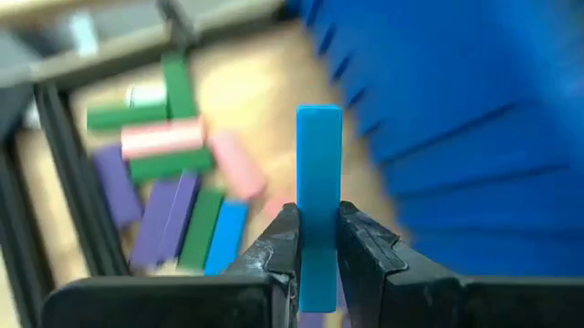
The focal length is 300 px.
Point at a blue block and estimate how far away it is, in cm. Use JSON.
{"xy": [319, 118], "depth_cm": 9.4}
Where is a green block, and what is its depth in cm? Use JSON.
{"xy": [210, 199], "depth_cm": 27.6}
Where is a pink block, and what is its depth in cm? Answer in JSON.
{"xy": [242, 172], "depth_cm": 28.8}
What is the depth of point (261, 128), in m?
0.307
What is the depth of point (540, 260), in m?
0.155
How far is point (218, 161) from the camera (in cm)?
29.2
